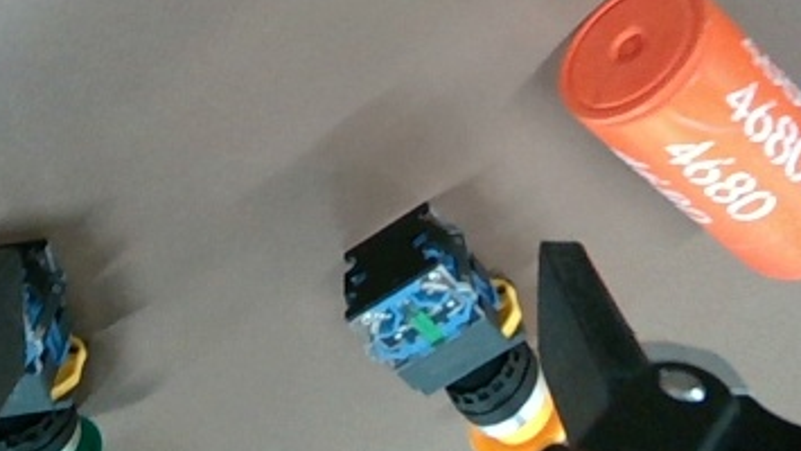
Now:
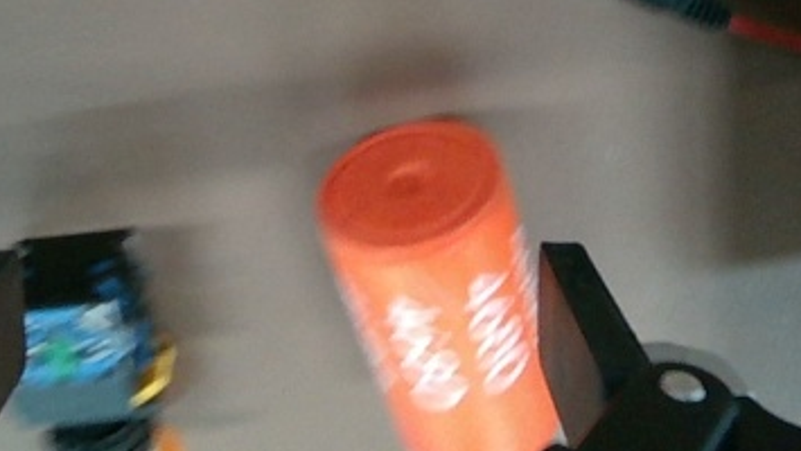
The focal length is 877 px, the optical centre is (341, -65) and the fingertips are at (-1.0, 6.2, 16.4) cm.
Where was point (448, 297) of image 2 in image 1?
[713, 125]
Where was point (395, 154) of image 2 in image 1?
[609, 29]
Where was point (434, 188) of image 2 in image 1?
[653, 39]
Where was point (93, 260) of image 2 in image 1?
[411, 237]
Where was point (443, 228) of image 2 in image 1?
[676, 67]
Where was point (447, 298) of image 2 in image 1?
[712, 127]
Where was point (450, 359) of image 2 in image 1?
[744, 179]
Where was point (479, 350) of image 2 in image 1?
[767, 154]
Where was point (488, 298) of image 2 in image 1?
[750, 107]
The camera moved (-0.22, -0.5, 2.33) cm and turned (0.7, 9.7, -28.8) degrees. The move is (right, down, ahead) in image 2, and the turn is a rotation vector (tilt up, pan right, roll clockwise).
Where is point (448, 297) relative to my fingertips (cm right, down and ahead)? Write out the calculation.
Match in image 1: (713, 125)
Lens distortion: small
Without the rotation = (713, 125) rotated by (-0.7, -9.7, 28.8) degrees = (423, 241)
Disparity in y = 241 - 297 = -56 px
Pixels from centre = 241 - (-65) = 306 px
Depth = (focal length * move down - pixels from centre * move ahead) / disparity = (877 * (-0.5) - 306 * 2.33) / (-56) = (-438.5 - 712.98) / (-56) = -1151.48 / (-56) = 20.6 cm
Right of the camera = (x - centre x) * depth / focal length = (448 - 341) * 20.6 / 877 = 2.5 cm
Down from the camera = (y - centre y) * depth / focal length = (297 - (-65)) * 20.6 / 877 = 8.5 cm
Offset = (right, down, depth) - fingertips = (2.5, 8.5, 20.6) - (-1.0, 6.2, 16.4) = (3.5, 2.3, 4.2) cm
Between the fingers? no
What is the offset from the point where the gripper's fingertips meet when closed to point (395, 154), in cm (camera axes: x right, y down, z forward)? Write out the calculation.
Match in image 1: (609, 29)
Lens distortion: small
Without the rotation = (609, 29) rotated by (-0.7, -9.7, 28.8) degrees = (382, 115)
Disparity in y = 115 - 154 = -39 px
Pixels from centre = 115 - (-65) = 180 px
Depth = (focal length * move down - pixels from centre * move ahead) / disparity = (877 * (-0.5) - 180 * 2.33) / (-39) = (-438.5 - 419.4) / (-39) = -857.9 / (-39) = 22.0 cm
Right of the camera = (x - centre x) * depth / focal length = (395 - 341) * 22.0 / 877 = 1.4 cm
Down from the camera = (y - centre y) * depth / focal length = (154 - (-65)) * 22.0 / 877 = 5.5 cm
Offset = (right, down, depth) - fingertips = (1.4, 5.5, 22.0) - (-1.0, 6.2, 16.4) = (2.4, -0.7, 5.6) cm
Between the fingers? no
